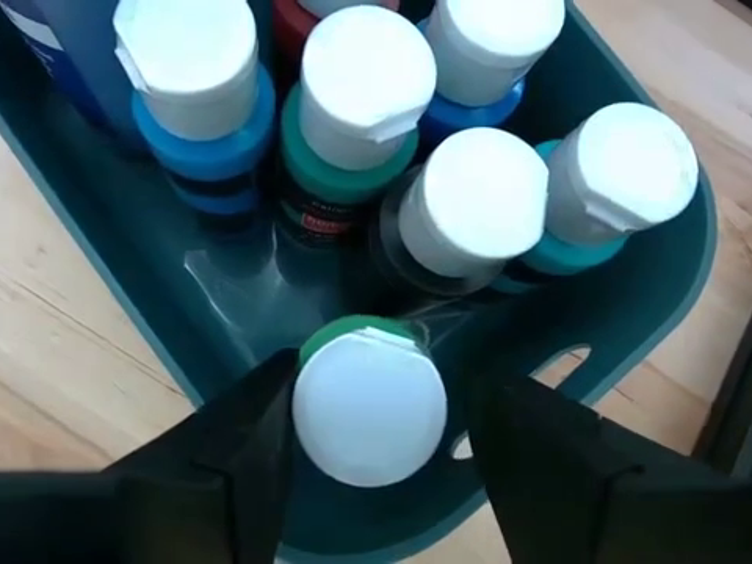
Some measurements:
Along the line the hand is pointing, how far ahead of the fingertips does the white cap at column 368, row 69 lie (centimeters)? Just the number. 1.3
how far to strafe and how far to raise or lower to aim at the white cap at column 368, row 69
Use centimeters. 0.4 left and 6.0 up
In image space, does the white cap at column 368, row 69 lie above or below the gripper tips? above
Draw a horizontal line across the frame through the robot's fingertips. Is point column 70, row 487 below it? yes
